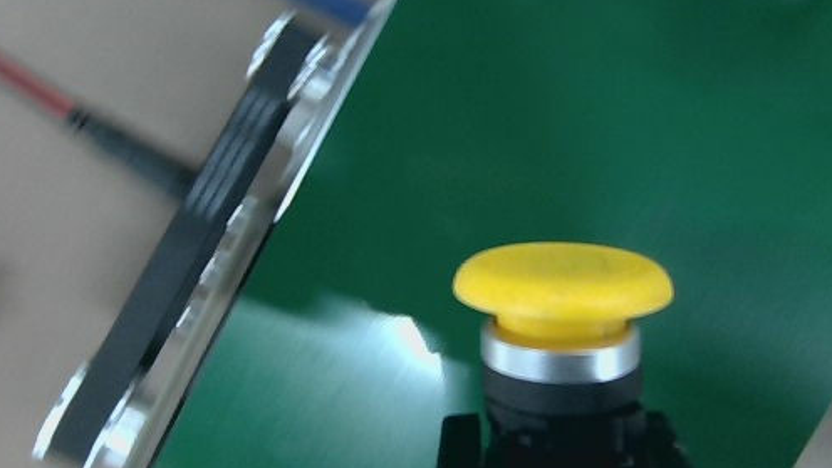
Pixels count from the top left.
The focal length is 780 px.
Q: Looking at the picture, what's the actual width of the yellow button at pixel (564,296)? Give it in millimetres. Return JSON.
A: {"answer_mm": 18}
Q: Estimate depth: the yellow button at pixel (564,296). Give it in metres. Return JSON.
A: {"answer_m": 0.126}
